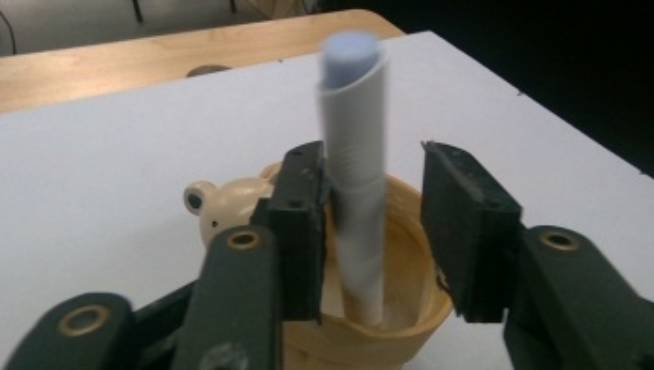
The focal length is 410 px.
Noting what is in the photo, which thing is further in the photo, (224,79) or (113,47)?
(113,47)

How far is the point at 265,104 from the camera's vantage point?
302mm

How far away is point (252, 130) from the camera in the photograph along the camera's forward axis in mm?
280

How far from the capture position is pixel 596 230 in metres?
0.276

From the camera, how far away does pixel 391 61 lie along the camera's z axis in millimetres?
387

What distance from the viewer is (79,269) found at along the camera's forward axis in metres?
0.191

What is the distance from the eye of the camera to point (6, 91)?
291mm

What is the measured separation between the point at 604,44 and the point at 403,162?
25.76 inches

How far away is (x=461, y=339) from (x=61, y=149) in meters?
0.244

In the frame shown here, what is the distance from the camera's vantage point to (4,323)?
169 mm

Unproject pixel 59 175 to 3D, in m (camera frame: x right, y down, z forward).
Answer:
(-0.147, -0.005, 0.224)

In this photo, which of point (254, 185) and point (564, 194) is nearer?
point (254, 185)

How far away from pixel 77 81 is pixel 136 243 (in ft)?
0.593

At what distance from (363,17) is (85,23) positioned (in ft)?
5.058

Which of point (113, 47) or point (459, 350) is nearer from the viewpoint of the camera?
point (459, 350)

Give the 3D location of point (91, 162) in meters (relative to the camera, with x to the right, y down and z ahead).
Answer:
(-0.136, -0.013, 0.235)

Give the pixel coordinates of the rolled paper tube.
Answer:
(354,162)

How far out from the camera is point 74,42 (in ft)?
4.839
